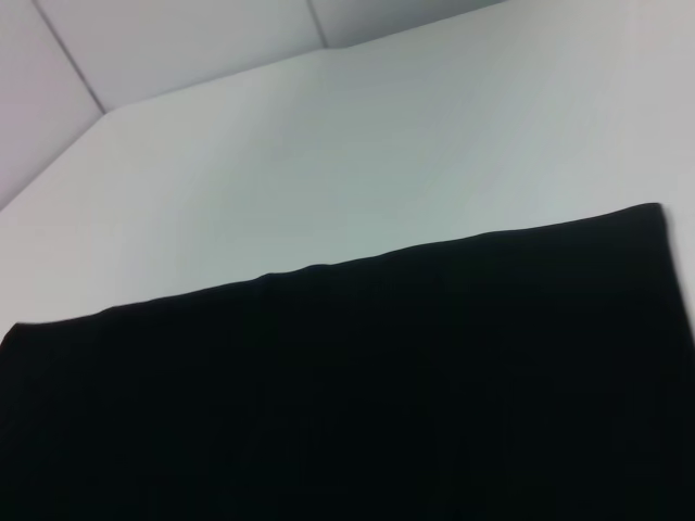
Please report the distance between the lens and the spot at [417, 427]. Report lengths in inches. 13.0
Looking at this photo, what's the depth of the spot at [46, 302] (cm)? 62.3
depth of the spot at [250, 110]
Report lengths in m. 0.844
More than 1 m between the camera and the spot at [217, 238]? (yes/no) no
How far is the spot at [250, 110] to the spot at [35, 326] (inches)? 15.4
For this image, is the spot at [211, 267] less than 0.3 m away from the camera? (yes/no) no
